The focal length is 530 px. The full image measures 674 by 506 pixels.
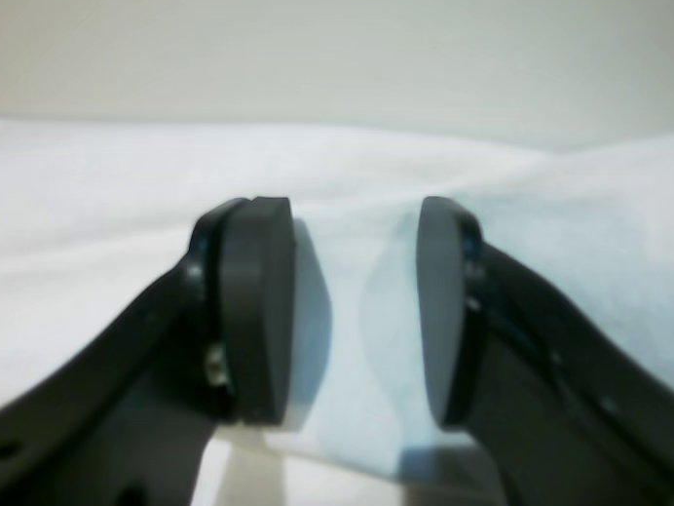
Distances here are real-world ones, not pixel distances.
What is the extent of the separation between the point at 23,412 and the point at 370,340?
82mm

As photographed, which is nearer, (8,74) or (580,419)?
(580,419)

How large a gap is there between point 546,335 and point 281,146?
0.092m

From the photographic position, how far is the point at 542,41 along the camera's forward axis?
13.1 centimetres

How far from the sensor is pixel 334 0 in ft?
0.484

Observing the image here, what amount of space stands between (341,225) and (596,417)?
8.8 cm

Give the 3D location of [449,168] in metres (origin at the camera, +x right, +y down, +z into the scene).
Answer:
(0.029, -0.021, 0.133)

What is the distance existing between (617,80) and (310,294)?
0.093 metres

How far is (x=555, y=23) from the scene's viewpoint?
13.1 cm

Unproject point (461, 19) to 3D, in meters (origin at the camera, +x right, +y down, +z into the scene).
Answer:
(0.032, -0.060, 0.137)

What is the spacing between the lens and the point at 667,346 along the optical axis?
0.119 m

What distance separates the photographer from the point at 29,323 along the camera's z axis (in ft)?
0.487

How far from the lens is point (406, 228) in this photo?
13.4cm

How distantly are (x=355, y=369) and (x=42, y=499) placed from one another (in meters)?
0.084

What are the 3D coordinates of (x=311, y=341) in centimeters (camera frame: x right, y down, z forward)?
(-0.6, 2.2, 13.5)

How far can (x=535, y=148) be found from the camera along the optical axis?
12.9 cm

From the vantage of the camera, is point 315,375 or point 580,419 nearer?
point 580,419

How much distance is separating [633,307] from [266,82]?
0.111 metres

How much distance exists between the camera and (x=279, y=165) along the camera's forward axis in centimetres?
14.2

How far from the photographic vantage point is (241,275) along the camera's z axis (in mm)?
89

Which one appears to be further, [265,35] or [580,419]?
[265,35]
